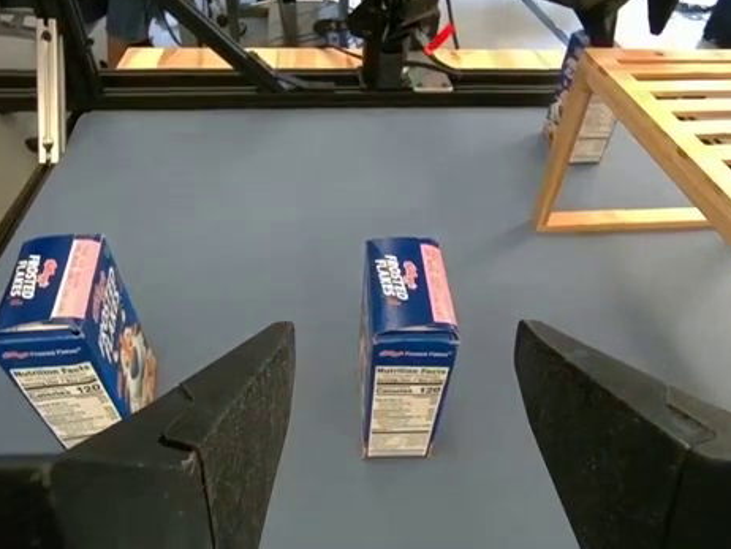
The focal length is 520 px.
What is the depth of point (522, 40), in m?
2.75
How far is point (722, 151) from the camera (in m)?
0.29
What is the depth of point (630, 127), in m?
0.33
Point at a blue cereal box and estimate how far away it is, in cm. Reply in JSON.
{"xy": [71, 352], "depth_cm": 24.2}
